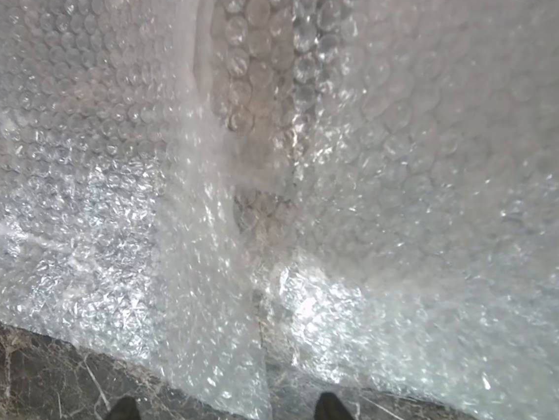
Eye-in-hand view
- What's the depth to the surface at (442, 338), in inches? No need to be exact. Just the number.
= 7
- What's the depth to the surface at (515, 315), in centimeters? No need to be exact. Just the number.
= 17
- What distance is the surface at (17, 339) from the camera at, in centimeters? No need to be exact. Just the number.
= 21
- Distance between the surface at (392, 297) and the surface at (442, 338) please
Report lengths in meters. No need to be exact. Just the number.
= 0.03
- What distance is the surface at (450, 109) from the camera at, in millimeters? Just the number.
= 168
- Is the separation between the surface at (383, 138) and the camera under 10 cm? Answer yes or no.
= No
